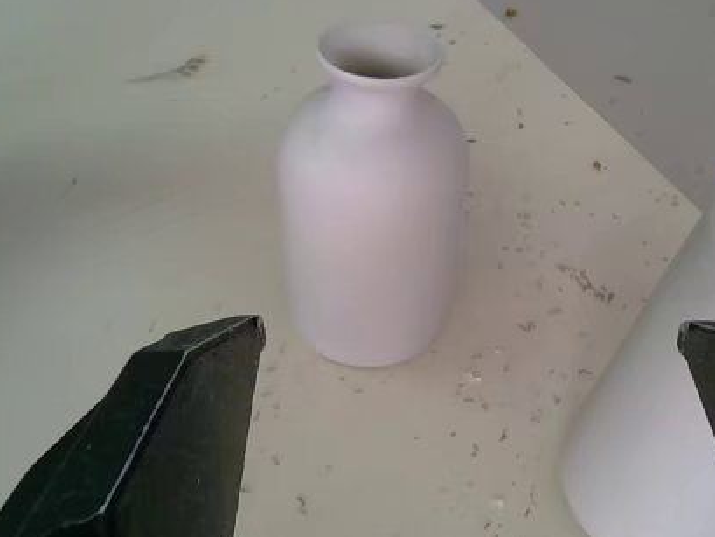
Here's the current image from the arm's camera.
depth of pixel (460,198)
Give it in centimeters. 27.3 centimeters
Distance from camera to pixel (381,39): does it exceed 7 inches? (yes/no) yes
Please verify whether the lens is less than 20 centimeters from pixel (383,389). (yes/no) no
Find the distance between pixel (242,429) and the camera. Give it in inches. 3.8 inches
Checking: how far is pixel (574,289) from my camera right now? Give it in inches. 14.2 inches
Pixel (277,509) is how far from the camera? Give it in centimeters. 27.2 centimeters
